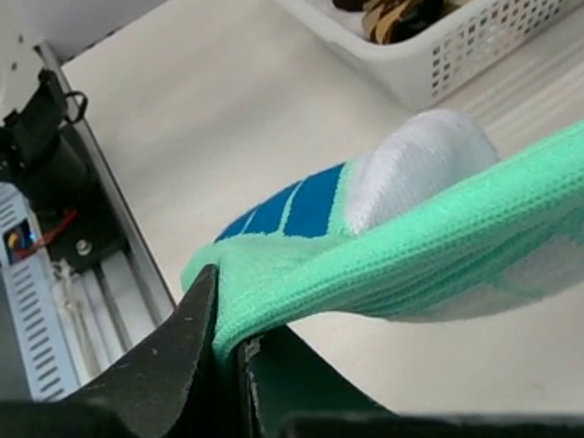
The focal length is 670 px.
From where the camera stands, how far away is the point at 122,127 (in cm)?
67.4

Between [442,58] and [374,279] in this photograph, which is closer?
[374,279]

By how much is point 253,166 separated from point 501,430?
1.808ft

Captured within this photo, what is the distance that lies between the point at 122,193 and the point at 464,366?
34.6 centimetres

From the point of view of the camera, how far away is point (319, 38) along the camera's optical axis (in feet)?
2.155

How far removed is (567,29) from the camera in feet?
1.839

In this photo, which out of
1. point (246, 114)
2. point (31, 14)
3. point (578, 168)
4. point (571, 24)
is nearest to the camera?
point (578, 168)

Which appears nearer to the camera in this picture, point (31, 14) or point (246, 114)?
point (246, 114)

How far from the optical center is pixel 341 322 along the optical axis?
0.465 m

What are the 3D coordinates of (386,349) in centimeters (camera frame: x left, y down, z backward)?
(-6.1, 8.5, -44.3)

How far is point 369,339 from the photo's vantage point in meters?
0.451

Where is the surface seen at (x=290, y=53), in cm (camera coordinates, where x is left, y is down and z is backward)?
(0.2, -16.6, -65.9)

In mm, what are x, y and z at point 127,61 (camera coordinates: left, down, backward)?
(189, -181, -743)

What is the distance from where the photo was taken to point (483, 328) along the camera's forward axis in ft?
1.417

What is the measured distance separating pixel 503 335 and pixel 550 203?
36.6cm

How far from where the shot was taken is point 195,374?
8.8cm

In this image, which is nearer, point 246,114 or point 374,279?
point 374,279

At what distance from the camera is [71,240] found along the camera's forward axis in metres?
0.579

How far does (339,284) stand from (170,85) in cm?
63.1

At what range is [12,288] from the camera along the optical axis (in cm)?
57.9

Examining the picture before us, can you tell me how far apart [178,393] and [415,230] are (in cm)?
3.6

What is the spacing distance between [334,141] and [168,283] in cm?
18.4

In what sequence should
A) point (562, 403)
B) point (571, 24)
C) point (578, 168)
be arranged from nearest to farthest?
point (578, 168) → point (562, 403) → point (571, 24)
